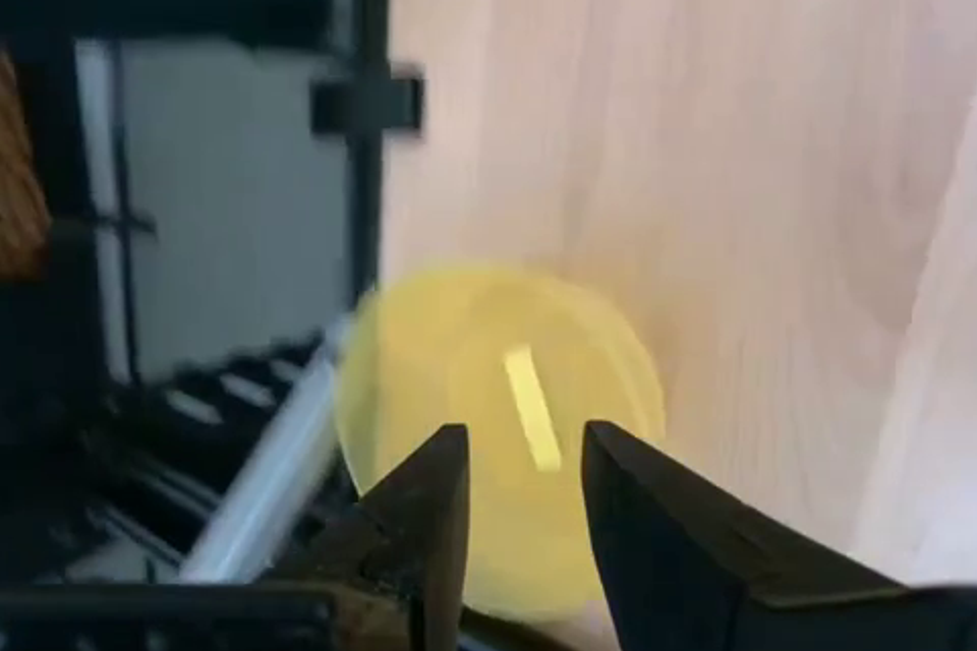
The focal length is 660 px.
how far do the fingers have to go forward to get to the yellow bowl at (497, 352)
I need it in cm. Digits only.
13.5
